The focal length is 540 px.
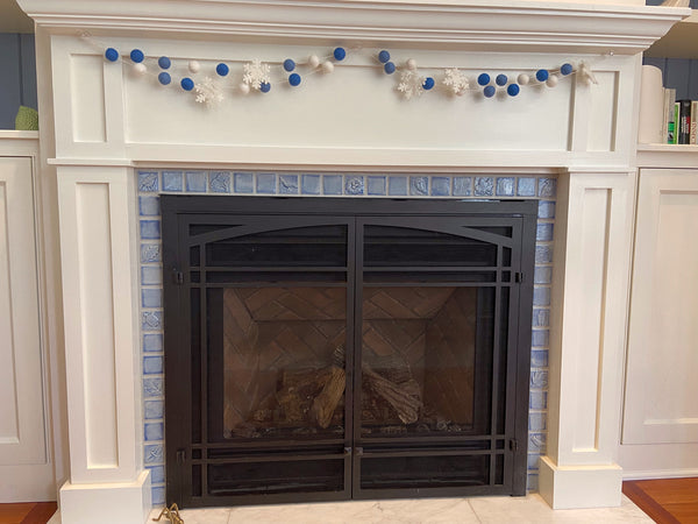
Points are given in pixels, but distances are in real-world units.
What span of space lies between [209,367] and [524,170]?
1168mm

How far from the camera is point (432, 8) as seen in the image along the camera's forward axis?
1453 millimetres

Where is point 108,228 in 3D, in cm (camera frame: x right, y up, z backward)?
(-70, 10, -157)

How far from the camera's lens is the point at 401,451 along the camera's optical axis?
1798 millimetres

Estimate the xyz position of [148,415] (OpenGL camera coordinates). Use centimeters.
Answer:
(-64, -48, -171)

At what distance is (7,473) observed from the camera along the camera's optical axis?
1771 mm

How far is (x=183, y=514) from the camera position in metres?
1.71

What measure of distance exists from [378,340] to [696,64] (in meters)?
1.67

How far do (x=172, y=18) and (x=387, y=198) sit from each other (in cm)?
78

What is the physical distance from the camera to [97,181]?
1.54 meters

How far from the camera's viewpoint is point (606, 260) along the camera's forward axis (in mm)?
1706

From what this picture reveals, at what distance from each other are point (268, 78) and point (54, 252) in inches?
33.8

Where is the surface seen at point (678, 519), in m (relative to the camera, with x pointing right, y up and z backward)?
(1.06, -0.83, -1.73)

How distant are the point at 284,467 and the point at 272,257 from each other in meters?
0.70

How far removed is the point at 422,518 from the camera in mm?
1685

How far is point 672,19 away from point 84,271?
1.84 m

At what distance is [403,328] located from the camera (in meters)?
1.82

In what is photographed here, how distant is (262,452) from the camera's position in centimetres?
176

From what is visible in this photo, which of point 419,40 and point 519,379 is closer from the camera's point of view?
point 419,40

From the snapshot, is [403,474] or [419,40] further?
[403,474]
